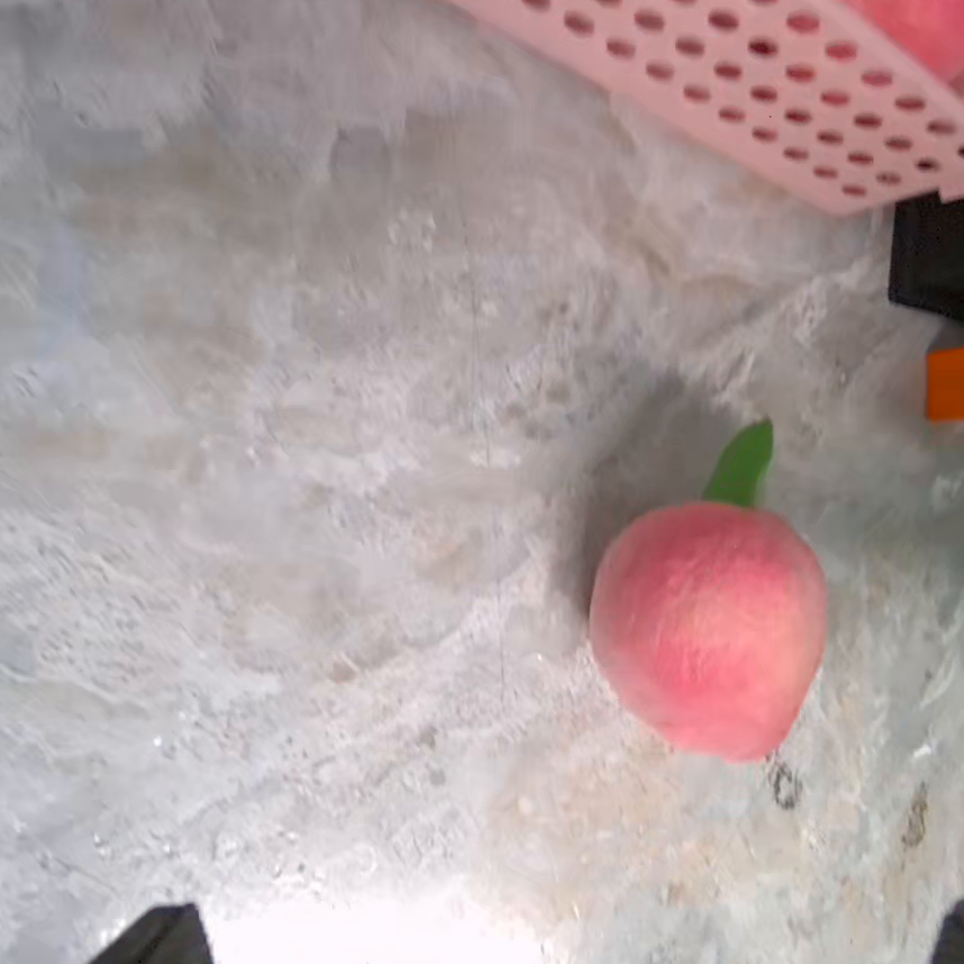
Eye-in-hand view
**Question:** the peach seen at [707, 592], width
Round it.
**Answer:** 8 centimeters

